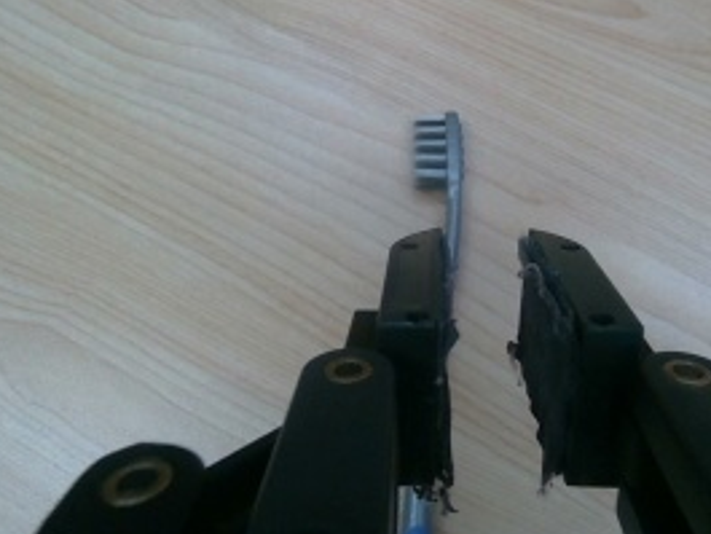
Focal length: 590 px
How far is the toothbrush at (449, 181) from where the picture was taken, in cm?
The distance between the lens and the toothbrush at (449, 181) is 19.8 centimetres.
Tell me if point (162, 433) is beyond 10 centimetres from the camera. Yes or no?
Yes.
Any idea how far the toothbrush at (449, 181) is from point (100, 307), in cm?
Point (100, 307) lies at a distance from the toothbrush at (449, 181) of about 12.5 centimetres.
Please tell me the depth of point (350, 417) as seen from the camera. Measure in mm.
Along the camera's viewing axis, point (350, 417) is 65 millimetres out.
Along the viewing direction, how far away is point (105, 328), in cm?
The depth of point (105, 328) is 20.4 centimetres.
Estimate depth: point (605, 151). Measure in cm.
From the viewpoint of this photo, point (605, 151) is 20.6 centimetres away.
